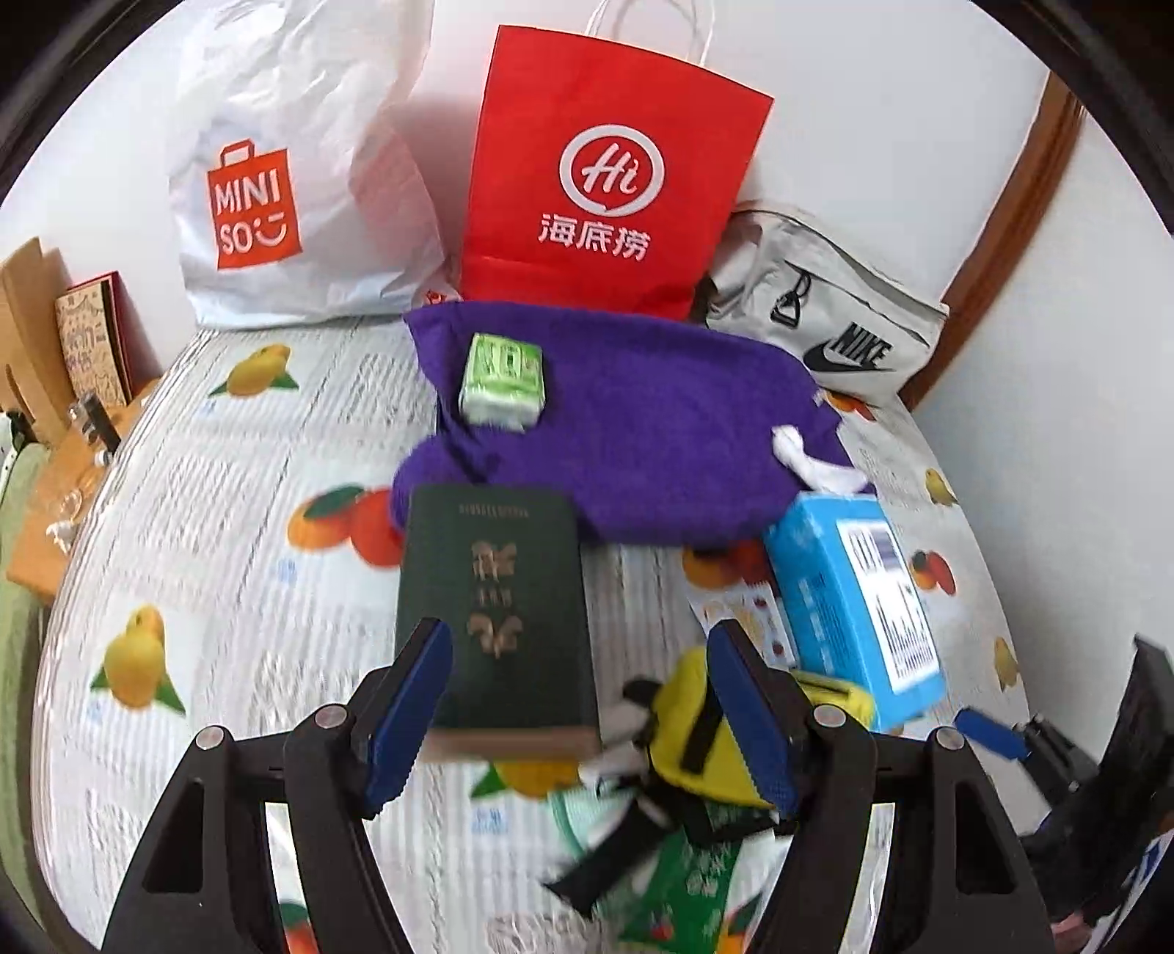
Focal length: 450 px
If a portrait-mode effect kept the foreground crisp and blurred the background, which of the dark green book or the grey Nike pouch at <829, 323> would end up blurrier? Return JSON. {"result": "the grey Nike pouch"}
For which would a laser rangefinder at the camera measure a shorter light flight time: the green tissue pack or the yellow pouch at <697, 726>? Return JSON. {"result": "the yellow pouch"}
To close the gap between the grey Nike pouch at <829, 323> and the dark green book by moving only the dark green book, which way should the arm slide it in the image, right or left? Return JSON. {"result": "right"}
Counting the dark green book and the yellow pouch at <697, 726>, how many lie further right in the image than the yellow pouch at <697, 726>: none or one? Return JSON. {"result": "none"}
Suppose the image is mirrored top-to-bottom; is the grey Nike pouch at <829, 323> then positioned lower in it than the dark green book? Return JSON. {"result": "yes"}
Shove the grey Nike pouch at <829, 323> toward the green tissue pack: does it go left or right in this picture? Return JSON. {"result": "left"}
